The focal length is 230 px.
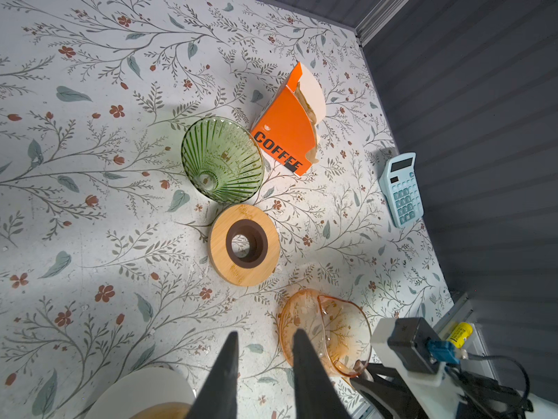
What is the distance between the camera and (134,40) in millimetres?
312

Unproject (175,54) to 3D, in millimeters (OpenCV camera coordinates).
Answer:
(-155, -215, 341)

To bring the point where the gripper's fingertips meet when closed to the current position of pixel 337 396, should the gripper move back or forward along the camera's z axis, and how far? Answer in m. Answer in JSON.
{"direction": "back", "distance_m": 0.029}

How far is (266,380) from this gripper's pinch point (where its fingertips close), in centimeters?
25.9

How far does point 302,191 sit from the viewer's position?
41.4cm

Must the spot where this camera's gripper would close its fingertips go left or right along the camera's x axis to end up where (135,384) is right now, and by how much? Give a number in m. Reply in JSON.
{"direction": "left", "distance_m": 0.119}

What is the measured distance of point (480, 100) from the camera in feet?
1.777

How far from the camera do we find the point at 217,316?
0.288 meters

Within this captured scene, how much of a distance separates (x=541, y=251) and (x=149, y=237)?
2.389 feet

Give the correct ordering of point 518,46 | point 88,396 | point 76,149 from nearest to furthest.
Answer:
point 88,396
point 76,149
point 518,46

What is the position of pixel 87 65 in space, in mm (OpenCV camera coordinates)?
(-233, -163, 273)

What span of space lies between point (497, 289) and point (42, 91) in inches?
34.92

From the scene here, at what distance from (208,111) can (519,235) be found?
0.670 meters

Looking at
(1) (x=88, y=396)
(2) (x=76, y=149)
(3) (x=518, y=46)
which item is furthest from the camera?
(3) (x=518, y=46)

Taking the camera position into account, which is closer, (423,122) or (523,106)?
(523,106)

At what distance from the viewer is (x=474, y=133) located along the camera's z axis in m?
0.559

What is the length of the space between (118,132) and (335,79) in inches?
18.38

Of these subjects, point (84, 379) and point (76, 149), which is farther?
point (76, 149)

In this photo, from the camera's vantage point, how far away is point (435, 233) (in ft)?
2.158

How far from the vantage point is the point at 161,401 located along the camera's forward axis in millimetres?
173

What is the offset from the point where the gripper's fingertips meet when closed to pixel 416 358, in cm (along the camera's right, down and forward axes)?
(11.7, 6.2, 10.3)

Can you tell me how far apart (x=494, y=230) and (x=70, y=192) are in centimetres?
78.0

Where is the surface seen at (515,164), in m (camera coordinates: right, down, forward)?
(0.488, -0.087, 0.517)

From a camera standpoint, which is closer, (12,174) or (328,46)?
(12,174)

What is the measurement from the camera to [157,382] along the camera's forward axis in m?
0.200

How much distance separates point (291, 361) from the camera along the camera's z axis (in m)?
0.325

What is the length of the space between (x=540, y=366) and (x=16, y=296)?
90.8 centimetres
